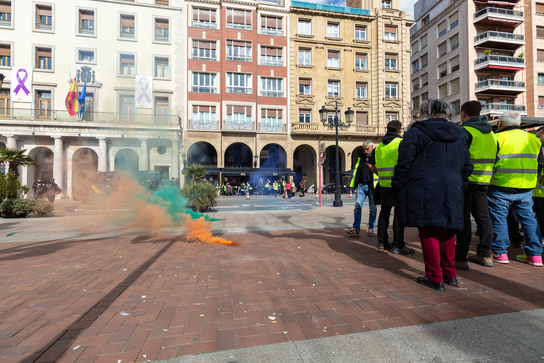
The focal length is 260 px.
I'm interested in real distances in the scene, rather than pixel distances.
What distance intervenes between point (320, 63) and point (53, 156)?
26.0 m

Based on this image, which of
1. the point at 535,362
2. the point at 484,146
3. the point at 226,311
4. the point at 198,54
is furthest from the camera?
the point at 198,54

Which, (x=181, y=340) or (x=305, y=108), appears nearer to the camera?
(x=181, y=340)

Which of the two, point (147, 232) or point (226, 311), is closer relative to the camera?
point (226, 311)

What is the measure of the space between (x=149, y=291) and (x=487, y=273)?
382 centimetres

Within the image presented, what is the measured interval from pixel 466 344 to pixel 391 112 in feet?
101

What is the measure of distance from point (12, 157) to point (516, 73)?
4498cm

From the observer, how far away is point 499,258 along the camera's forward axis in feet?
11.4

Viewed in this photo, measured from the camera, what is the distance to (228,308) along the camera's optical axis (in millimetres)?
2289

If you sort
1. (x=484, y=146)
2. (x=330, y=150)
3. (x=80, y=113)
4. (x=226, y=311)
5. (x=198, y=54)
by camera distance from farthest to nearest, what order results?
1. (x=330, y=150)
2. (x=198, y=54)
3. (x=80, y=113)
4. (x=484, y=146)
5. (x=226, y=311)

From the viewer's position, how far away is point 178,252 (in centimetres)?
434

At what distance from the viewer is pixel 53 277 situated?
10.5 feet

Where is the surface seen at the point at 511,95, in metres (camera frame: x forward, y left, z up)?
(30.23, -27.74, 9.98)

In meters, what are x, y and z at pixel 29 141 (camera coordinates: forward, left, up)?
(19.81, 18.42, 3.05)

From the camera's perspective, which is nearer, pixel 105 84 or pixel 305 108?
pixel 105 84

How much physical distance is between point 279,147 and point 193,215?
72.2 feet

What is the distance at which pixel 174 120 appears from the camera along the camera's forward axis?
10.9 meters

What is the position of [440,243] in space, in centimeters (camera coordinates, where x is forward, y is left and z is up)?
(269, -174, -63)

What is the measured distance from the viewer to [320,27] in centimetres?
2798

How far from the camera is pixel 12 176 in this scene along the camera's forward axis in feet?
32.1

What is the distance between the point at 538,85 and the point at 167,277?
43613 millimetres

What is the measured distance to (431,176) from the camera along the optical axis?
101 inches

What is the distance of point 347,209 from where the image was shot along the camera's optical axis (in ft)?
37.5
